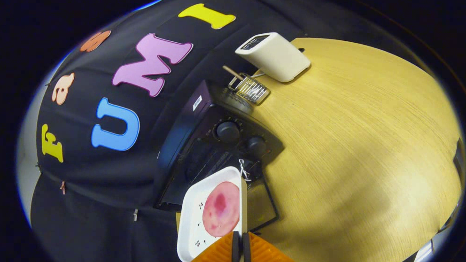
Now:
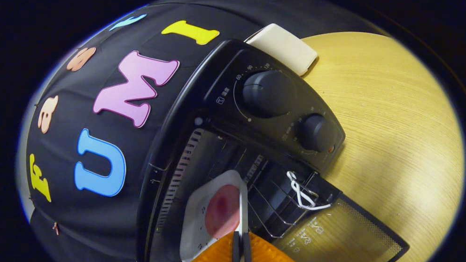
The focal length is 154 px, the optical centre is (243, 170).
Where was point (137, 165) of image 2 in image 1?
[149, 126]
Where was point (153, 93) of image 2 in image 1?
[168, 70]
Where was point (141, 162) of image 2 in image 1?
[153, 124]
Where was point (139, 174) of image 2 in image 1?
[150, 132]
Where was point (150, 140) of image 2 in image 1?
[162, 107]
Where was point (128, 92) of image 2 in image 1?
[145, 69]
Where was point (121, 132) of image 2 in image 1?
[137, 100]
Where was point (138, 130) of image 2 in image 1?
[153, 99]
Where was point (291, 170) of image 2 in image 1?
[242, 157]
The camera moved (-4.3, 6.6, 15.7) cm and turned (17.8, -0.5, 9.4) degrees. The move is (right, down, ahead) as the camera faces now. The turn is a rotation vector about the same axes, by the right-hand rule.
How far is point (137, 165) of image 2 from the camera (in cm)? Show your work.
In image 1: (149, 126)
Lens distortion: too large to triangulate
Estimated depth ≈ 58.0 cm
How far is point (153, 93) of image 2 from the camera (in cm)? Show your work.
In image 1: (168, 70)
Lens distortion: too large to triangulate
Estimated depth ≈ 48.7 cm
